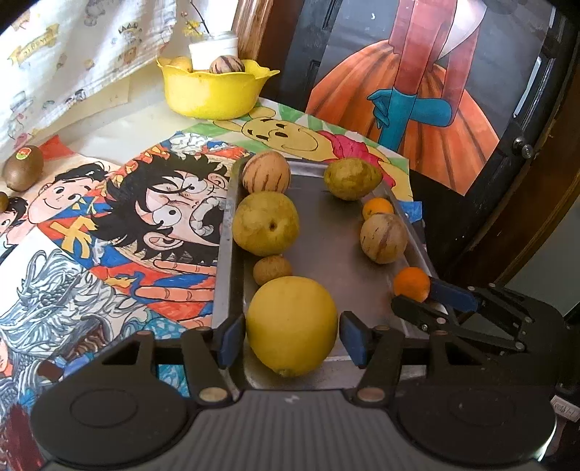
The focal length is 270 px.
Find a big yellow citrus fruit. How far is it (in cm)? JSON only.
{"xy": [290, 317], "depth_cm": 13.3}
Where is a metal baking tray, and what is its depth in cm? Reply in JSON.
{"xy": [327, 254], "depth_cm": 24.9}
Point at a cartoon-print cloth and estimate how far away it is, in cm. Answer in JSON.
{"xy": [145, 231], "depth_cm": 21.3}
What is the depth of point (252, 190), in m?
0.27
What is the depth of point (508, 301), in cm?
17.1
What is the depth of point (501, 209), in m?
0.70
